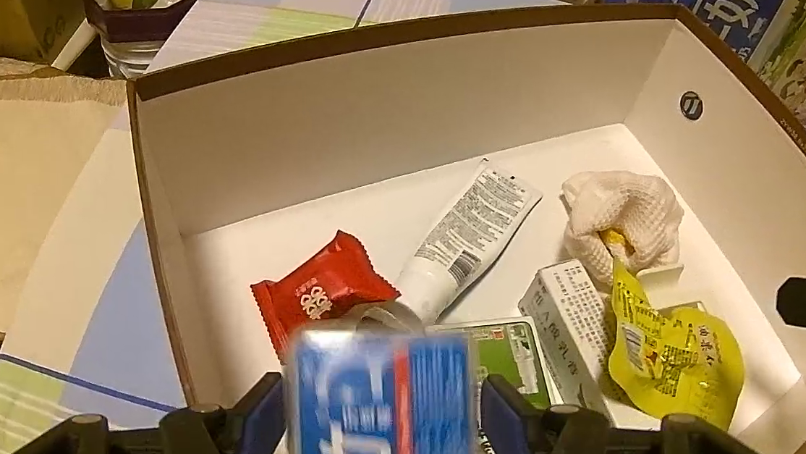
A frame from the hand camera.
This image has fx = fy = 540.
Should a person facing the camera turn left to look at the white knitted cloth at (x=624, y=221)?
yes
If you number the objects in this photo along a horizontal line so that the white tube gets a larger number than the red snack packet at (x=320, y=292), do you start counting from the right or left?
left
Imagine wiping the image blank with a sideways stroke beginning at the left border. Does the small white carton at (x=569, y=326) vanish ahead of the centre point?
no
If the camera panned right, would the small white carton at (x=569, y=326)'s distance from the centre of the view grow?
no
